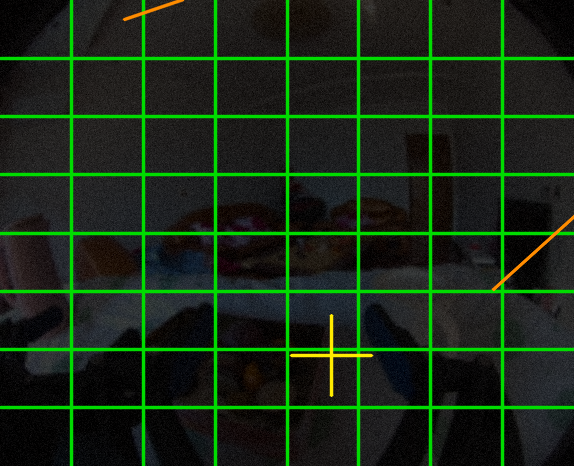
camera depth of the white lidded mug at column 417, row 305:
169 millimeters
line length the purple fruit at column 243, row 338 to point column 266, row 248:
2476 millimeters
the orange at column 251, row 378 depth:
181 millimeters
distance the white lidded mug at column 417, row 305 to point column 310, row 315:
158 millimeters
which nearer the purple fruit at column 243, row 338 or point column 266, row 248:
the purple fruit at column 243, row 338
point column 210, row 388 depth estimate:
192 millimeters
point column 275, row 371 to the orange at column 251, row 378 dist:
33 millimeters
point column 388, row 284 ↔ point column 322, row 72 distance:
3590 millimeters
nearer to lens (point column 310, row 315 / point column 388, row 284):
point column 388, row 284
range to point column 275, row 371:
166 millimeters
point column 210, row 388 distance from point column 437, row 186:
4395 millimeters
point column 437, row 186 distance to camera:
3304 millimeters
